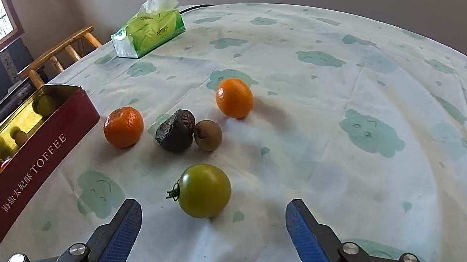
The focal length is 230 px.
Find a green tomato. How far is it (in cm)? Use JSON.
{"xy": [204, 190], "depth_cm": 13.7}
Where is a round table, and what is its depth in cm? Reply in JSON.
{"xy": [402, 149], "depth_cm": 14.7}
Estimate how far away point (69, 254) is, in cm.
6.4
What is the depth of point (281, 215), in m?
0.142
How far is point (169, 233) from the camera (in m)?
0.150
